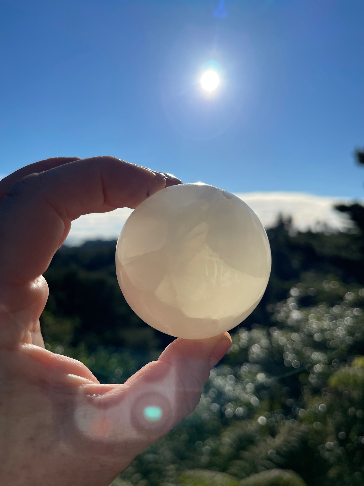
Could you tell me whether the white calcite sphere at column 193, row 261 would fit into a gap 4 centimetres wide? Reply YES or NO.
NO
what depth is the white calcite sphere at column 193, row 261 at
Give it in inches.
Looks like 6.7 inches.
